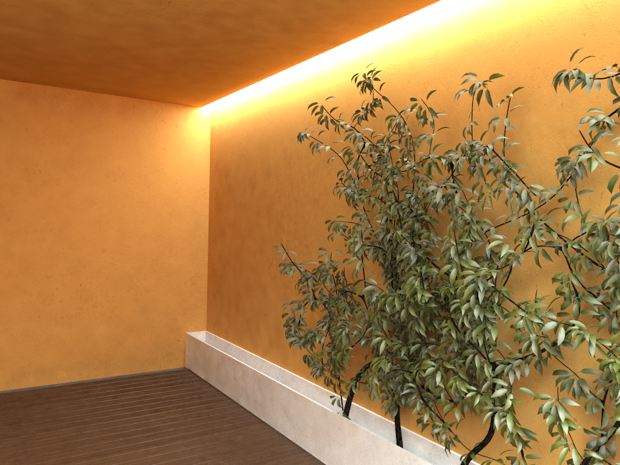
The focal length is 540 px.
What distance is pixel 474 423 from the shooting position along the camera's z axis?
2.99 metres

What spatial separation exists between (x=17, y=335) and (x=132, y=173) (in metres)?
1.98

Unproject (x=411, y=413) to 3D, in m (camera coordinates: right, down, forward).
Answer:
(0.65, 1.15, 3.42)

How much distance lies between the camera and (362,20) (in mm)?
3405

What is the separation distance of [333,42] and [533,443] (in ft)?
9.30

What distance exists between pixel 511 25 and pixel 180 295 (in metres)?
4.56

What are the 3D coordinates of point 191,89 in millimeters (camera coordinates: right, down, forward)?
(-1182, -1422, 5334)

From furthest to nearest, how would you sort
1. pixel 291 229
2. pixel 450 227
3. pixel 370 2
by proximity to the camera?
pixel 291 229, pixel 370 2, pixel 450 227

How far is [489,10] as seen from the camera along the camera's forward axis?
294 cm

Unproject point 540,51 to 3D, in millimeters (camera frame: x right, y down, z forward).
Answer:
(1148, -900, 2675)

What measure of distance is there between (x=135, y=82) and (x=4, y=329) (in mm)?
2709

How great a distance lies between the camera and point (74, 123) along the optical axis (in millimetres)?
5482

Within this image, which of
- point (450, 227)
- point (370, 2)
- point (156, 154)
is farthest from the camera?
point (156, 154)

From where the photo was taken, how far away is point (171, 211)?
606 cm

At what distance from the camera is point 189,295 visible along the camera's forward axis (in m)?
6.20

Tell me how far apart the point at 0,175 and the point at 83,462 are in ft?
9.60

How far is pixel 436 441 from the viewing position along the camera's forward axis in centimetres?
323

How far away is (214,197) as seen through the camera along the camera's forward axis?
6.17m

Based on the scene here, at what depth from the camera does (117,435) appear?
418cm

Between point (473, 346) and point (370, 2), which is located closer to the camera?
point (473, 346)

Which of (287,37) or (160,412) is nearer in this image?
(287,37)

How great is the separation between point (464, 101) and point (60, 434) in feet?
12.5

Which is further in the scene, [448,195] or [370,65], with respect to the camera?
[370,65]
